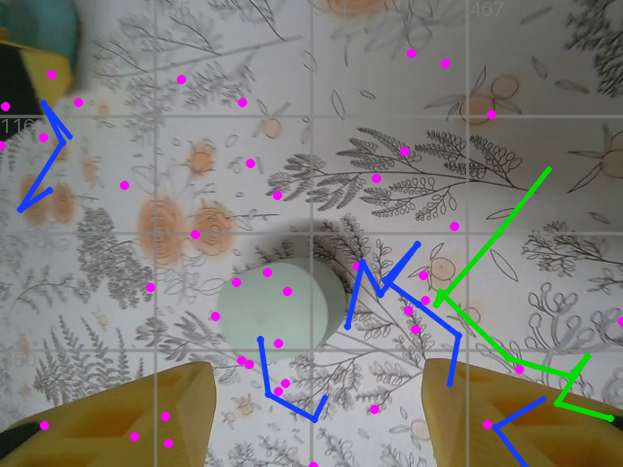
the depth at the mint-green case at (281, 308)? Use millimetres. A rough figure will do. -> about 157 mm
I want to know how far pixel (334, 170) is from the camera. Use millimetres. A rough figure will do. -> about 166 mm
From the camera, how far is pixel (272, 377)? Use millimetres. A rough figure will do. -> about 195 mm
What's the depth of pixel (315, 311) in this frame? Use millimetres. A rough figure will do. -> about 149 mm
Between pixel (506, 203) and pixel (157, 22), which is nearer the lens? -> pixel (506, 203)
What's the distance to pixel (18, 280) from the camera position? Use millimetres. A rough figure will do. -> about 320 mm
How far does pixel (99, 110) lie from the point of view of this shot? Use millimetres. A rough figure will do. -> about 242 mm
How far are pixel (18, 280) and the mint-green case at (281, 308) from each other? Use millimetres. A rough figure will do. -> about 290 mm
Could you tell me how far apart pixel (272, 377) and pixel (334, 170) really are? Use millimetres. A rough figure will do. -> about 110 mm
